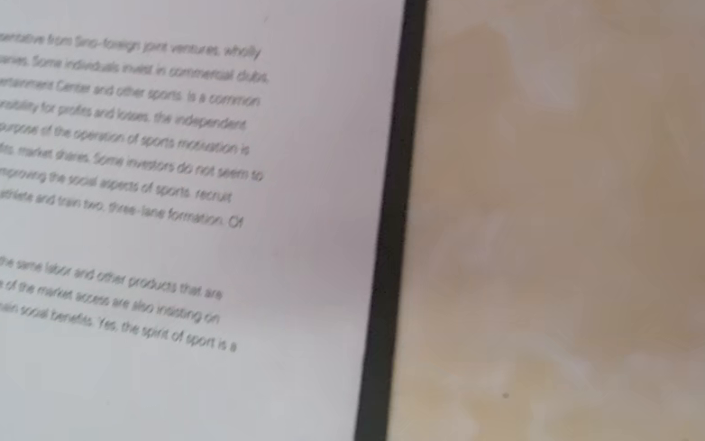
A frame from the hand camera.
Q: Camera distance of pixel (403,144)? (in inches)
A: 6.5 in
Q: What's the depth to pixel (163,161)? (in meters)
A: 0.167 m
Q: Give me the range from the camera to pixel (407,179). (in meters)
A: 0.165 m
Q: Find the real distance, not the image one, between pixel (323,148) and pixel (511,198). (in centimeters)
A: 5.0 cm
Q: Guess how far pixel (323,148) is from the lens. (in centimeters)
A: 16.5 cm
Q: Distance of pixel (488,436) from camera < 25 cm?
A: yes
